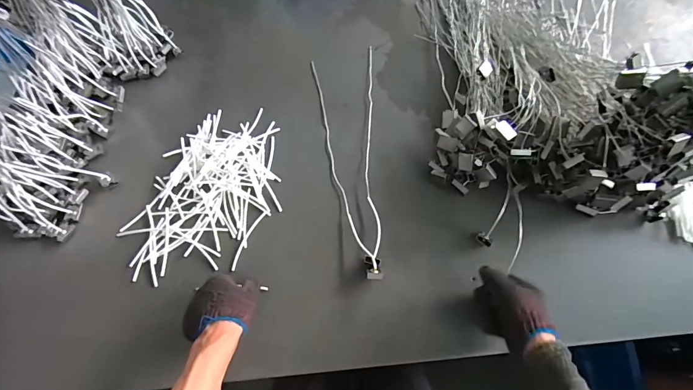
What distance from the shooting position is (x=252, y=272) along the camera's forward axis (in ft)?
2.087

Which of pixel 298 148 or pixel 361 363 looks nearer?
pixel 361 363

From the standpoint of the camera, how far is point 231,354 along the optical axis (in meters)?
0.475

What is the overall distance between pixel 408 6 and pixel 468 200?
1.991 ft

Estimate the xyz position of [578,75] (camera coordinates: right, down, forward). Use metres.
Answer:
(0.418, -0.215, 0.664)

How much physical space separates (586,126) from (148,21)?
3.046ft

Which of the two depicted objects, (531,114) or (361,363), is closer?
(361,363)

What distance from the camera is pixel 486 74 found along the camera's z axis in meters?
0.757

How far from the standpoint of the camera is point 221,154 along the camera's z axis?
727 millimetres

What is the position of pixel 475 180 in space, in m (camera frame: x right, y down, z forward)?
(0.243, -0.027, 0.692)

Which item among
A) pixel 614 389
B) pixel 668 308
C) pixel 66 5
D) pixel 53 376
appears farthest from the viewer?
pixel 614 389

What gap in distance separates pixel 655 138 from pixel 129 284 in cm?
86.8

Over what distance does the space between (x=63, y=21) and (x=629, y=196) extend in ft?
3.813

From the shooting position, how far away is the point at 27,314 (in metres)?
0.613

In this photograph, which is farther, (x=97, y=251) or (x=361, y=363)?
(x=97, y=251)

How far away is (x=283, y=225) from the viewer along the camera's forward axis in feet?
2.209

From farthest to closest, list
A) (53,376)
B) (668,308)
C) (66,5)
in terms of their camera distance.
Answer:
(66,5) → (668,308) → (53,376)

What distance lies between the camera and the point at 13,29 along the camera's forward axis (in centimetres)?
67.7

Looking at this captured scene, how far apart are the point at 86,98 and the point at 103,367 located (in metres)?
0.552

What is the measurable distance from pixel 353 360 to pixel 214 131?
523 millimetres

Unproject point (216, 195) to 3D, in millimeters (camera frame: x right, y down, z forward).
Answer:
(-245, 1, 698)

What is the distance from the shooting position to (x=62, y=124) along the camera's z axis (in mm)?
754

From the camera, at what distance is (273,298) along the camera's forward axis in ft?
2.029
